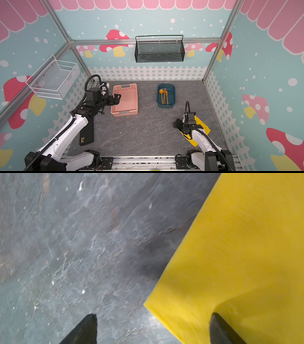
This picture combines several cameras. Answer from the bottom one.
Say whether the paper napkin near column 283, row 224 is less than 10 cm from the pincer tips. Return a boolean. True
